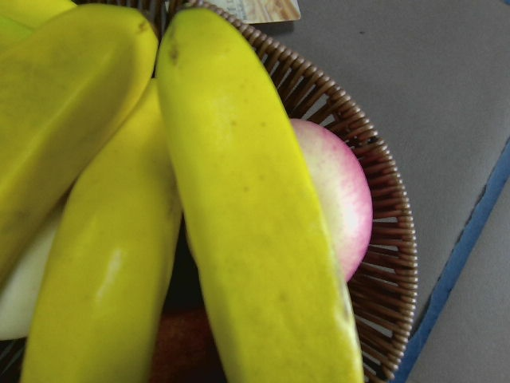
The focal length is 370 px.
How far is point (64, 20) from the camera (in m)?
0.121
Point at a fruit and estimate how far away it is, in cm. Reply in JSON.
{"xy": [337, 173], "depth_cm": 13.7}
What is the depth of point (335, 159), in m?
0.140
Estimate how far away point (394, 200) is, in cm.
17.0
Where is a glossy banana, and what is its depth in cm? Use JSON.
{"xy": [276, 299], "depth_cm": 7.9}
